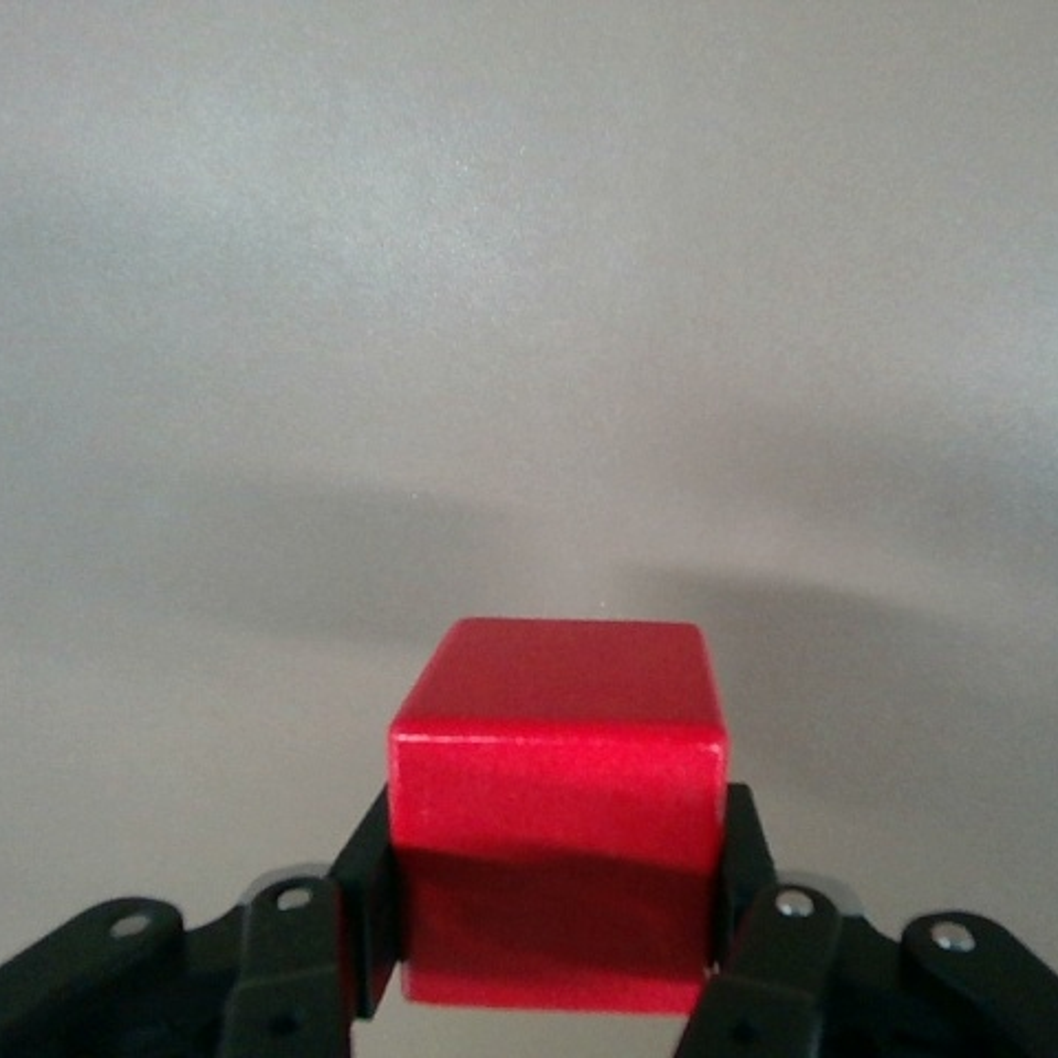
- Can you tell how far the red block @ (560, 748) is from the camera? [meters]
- 0.124 m
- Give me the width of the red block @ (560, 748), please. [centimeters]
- 4.9 cm
